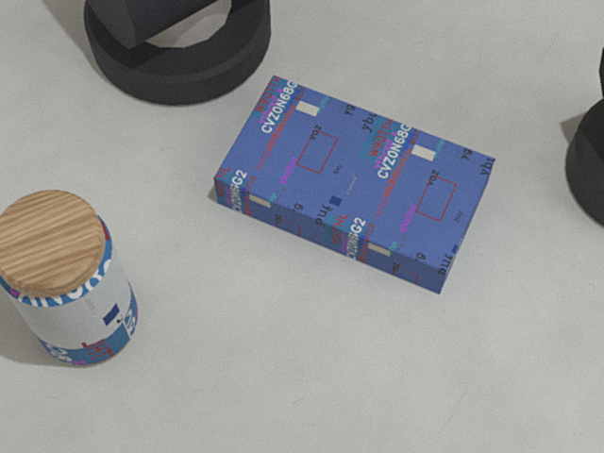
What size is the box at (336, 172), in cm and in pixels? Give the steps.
True span ~ 16.8 cm
Endpoints: (240, 133), (468, 227)
Span in the image = sqrt((468 - 240)**2 + (227 - 133)**2) = 247 px
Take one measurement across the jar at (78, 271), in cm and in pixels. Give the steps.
True span ~ 6.4 cm
Endpoints: (11, 298), (118, 256)
Span in the image = sqrt((118 - 11)**2 + (298 - 256)**2) = 115 px
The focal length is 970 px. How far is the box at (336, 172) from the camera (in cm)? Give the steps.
Depth = focal length * true span / span in the image = 970 * 16.8 / 247 = 66.0 cm
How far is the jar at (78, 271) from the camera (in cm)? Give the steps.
Depth = focal length * true span / span in the image = 970 * 6.4 / 115 = 54.0 cm
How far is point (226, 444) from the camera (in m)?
0.60
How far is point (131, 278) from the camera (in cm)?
65.7
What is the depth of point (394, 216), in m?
0.64
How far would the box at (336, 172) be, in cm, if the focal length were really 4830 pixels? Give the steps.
Depth = focal length * true span / span in the image = 4830 * 16.8 / 247 = 328.5 cm
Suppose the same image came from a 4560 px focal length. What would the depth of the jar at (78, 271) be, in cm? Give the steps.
Depth = focal length * true span / span in the image = 4560 * 6.4 / 115 = 253.8 cm
